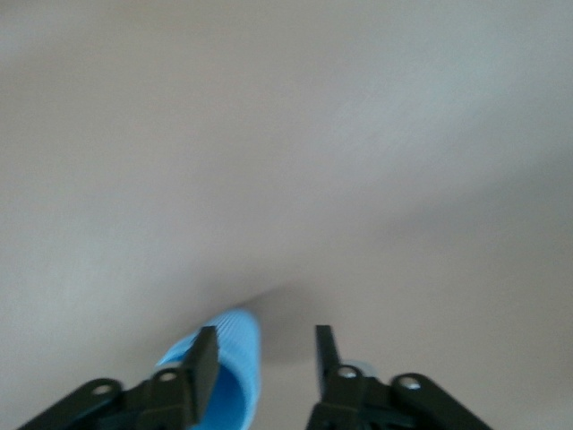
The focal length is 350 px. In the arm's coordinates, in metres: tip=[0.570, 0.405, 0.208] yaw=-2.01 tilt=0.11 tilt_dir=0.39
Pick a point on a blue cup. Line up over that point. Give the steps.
Blue cup: at (231, 407)
Where the gripper would land: (292, 262)
Error right in the image ~ -0.043 m
Error up in the image ~ -0.094 m
Image right, in the arm's axes = (cos(yaw), sin(yaw)) = (cos(-2.01), sin(-2.01)) = (-0.425, -0.905)
Image up, in the arm's axes = (-sin(yaw), cos(yaw)) = (0.905, -0.425)
Move = error right * image right + error up * image up = -0.043 * (-0.425, -0.905) + (-0.094) * (0.905, -0.425) = (-0.067, 0.079) m
New position = tip + move = (0.570, 0.405) + (-0.067, 0.079) = (0.503, 0.484) m
Distance to move = sqrt((-0.067)**2 + 0.079**2) = 0.104 m
Lined up before moving (within 0.02 m)? 0.104 >= 0.02, so no
